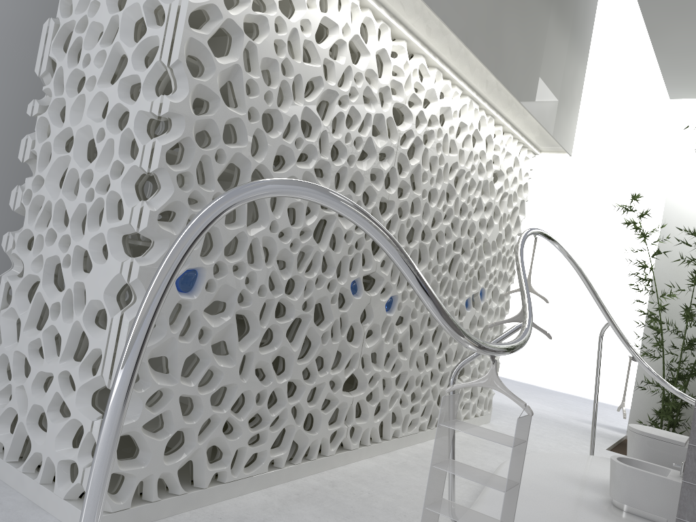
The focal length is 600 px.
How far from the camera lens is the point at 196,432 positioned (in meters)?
3.17

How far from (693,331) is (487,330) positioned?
2.83 meters

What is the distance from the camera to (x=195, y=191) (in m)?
2.95

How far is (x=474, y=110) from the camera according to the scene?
5.42 m

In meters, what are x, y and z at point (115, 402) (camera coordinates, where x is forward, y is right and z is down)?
(1.73, -0.67, 0.41)

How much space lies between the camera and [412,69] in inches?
175

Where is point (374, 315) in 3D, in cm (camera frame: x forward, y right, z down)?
(448, 19, 41)

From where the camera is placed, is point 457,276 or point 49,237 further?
point 457,276

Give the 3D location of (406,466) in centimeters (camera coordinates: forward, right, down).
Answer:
(465, 45, 159)

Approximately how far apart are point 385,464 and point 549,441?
104 inches

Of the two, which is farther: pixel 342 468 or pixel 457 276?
pixel 457 276

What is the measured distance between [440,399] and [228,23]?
13.2 feet

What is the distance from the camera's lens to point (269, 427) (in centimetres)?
372

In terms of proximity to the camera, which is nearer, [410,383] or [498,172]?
[410,383]

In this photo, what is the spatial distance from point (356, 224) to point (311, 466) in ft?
8.46

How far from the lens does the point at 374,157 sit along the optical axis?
422cm

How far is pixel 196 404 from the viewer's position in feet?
10.4

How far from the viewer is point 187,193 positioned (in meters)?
2.91

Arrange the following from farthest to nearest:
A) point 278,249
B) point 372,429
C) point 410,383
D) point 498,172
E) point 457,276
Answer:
point 498,172, point 457,276, point 410,383, point 372,429, point 278,249

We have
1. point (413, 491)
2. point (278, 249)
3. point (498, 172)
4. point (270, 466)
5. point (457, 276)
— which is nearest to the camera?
point (278, 249)

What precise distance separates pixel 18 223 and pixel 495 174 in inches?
173

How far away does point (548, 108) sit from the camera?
19.2 ft

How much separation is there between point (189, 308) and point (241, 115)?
1028 mm
